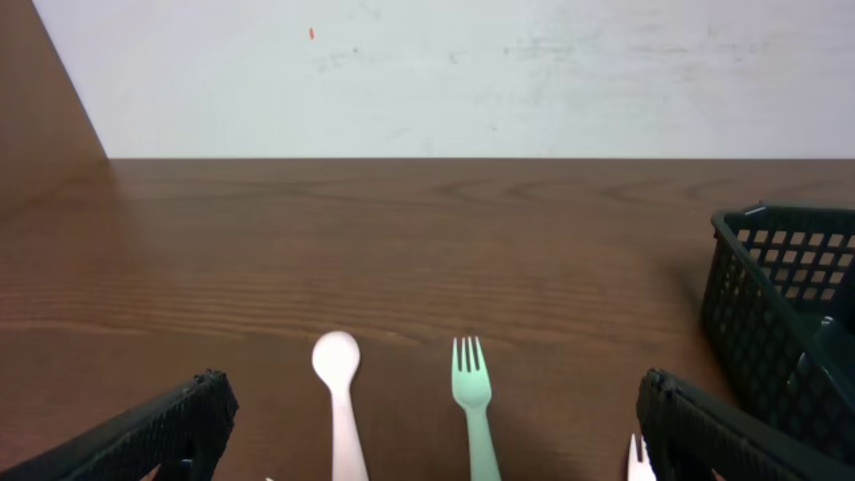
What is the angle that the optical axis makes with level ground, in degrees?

34

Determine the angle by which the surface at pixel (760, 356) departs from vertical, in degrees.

6

